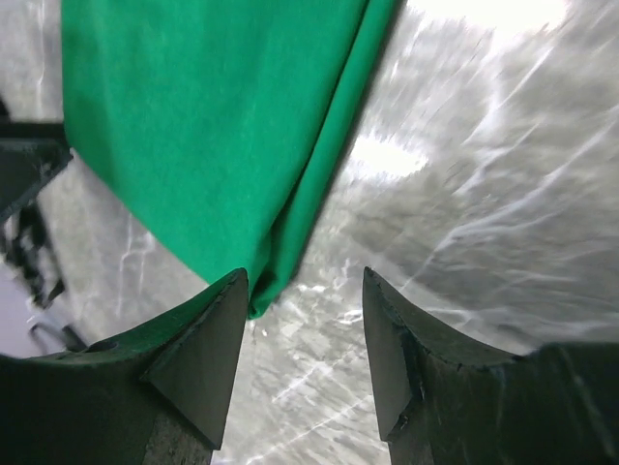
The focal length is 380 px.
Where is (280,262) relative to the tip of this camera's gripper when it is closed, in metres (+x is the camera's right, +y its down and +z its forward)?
(-0.013, -0.003, 0.040)

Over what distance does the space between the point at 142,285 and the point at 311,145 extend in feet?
0.803

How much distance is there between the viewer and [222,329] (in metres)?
0.110

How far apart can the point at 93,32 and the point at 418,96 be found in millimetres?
191

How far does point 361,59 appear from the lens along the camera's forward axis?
13.0cm

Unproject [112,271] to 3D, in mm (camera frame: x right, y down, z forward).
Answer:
(-198, 40, 365)

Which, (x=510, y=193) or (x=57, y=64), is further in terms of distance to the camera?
(x=57, y=64)

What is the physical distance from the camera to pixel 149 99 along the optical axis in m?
0.199

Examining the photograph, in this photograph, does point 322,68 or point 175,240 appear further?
point 175,240

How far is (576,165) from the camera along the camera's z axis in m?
0.106

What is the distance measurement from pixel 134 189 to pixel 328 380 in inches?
6.68

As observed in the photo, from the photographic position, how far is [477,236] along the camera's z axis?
0.432 ft

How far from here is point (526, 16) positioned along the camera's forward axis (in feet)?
0.333

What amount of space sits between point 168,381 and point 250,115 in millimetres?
122

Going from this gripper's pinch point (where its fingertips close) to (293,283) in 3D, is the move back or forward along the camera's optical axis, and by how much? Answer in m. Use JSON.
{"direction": "forward", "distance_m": 0.053}

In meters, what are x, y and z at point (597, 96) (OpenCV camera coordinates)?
(0.073, -0.035, 0.098)

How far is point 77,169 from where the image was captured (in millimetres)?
328

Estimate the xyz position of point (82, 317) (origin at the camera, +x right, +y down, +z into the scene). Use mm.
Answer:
(-310, 114, 497)

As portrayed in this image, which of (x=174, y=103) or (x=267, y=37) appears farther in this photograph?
(x=174, y=103)

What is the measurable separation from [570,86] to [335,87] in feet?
0.244

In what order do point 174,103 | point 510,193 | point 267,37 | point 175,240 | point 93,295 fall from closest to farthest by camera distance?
point 510,193, point 267,37, point 174,103, point 175,240, point 93,295

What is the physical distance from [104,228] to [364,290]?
28.4 cm

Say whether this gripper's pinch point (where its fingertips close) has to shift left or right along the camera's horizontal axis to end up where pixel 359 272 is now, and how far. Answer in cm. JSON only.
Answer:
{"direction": "right", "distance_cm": 2.4}

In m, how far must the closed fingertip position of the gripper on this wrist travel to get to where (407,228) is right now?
0.045

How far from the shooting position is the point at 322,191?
0.163 m

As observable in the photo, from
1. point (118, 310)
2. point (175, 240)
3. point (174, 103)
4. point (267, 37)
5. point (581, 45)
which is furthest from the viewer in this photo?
point (118, 310)

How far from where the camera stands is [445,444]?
0.060 metres
